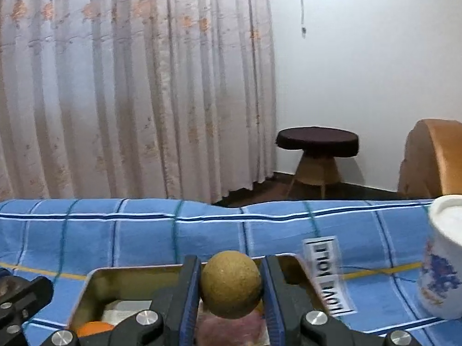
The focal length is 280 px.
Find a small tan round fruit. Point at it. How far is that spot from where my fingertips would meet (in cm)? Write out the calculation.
Where the fingertips would meet: at (230, 268), depth ≈ 12.9 cm
Small tan round fruit: at (232, 284), depth ≈ 10.4 cm
Forward = object depth - fingertip depth = 10.4 - 12.9 = -2.5 cm
Right of the fingertips ≈ 0.1 cm
Down from the fingertips ≈ -0.1 cm
Straight-line distance = √(forward² + right² + down²) = √((-2.5)² + 0.1² + (-0.1)²) = 2.5 cm
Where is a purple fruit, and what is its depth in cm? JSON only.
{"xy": [230, 339], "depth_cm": 17.8}
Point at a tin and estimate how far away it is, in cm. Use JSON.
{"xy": [87, 295], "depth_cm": 21.9}
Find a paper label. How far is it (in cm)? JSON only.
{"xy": [329, 269], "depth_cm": 27.6}
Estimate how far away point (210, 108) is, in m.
1.778
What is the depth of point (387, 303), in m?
0.236
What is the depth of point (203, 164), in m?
1.783
